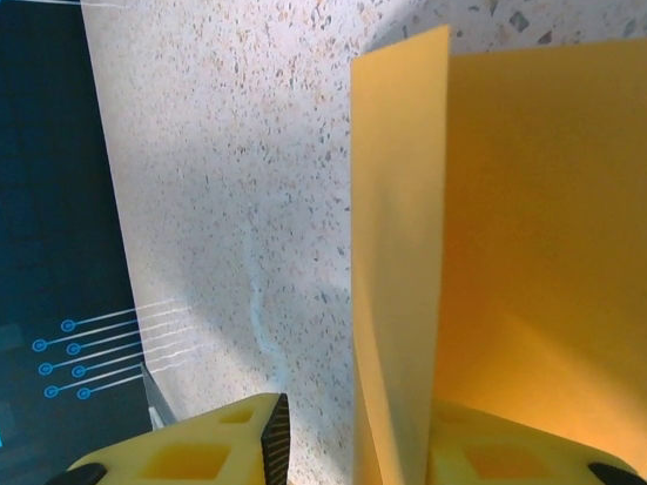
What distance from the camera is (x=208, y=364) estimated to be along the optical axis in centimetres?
37.5

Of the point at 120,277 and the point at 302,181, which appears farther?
the point at 120,277

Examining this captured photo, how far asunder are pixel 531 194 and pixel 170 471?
8.5 centimetres

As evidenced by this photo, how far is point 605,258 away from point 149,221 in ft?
1.45

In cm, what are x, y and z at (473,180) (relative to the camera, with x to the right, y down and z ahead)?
(3.5, -1.5, 10.7)

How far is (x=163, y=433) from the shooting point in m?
0.07

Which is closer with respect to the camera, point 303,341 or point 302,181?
point 302,181

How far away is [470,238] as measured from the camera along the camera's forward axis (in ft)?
0.36

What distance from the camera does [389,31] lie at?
12.9 cm

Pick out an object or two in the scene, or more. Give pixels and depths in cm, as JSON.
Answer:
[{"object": "paper", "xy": [523, 240], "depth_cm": 9.9}]

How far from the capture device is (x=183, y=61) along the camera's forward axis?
28.4cm

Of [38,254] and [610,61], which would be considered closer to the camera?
[610,61]

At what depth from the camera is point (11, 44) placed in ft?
1.90

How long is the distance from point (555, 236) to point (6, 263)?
27.85 inches

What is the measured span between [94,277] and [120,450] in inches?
26.70

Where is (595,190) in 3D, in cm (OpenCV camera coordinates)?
(5.1, -1.0, 8.5)

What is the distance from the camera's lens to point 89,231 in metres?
0.66

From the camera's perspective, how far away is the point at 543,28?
0.09 meters
